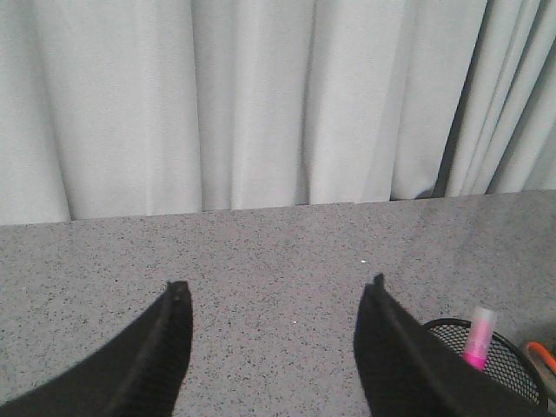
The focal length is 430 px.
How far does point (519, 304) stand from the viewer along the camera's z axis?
0.490m

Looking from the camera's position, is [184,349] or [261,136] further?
[261,136]

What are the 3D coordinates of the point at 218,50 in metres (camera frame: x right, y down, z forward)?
(-0.067, -0.156, 0.478)

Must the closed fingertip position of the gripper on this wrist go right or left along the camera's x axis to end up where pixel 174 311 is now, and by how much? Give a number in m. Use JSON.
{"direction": "left", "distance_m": 0.022}

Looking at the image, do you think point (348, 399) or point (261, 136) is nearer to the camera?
point (348, 399)

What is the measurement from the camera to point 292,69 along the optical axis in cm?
50.3

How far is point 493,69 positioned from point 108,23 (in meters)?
0.491

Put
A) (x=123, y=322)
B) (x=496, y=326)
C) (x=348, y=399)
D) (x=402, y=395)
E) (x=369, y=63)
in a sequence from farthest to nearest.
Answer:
(x=369, y=63), (x=496, y=326), (x=123, y=322), (x=348, y=399), (x=402, y=395)

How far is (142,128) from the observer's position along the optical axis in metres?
0.482

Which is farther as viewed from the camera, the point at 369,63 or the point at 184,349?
the point at 369,63

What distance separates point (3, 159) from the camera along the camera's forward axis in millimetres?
455

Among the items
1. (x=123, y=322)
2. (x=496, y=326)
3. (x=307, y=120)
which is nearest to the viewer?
(x=123, y=322)

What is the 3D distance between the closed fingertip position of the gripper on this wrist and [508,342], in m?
0.271

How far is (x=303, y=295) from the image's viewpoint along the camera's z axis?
46.1 centimetres

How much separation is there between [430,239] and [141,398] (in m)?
0.556

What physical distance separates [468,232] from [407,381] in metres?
0.577

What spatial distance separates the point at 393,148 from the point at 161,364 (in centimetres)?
55.9

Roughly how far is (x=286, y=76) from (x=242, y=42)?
0.219ft

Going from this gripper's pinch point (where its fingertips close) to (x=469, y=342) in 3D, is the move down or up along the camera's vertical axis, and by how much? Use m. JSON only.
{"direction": "down", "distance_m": 0.075}

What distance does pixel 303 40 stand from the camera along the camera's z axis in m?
0.498

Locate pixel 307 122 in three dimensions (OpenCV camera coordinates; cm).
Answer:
(3.9, -9.1, 56.8)

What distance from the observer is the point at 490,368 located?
31.4 cm

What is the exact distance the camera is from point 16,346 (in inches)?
14.60

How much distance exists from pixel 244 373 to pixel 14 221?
0.325m

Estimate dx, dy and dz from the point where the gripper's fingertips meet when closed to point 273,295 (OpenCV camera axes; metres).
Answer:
(-0.005, 0.078, 0.339)

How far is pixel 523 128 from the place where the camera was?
2.245 feet

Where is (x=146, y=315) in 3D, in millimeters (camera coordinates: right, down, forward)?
(-28, 26, 91)
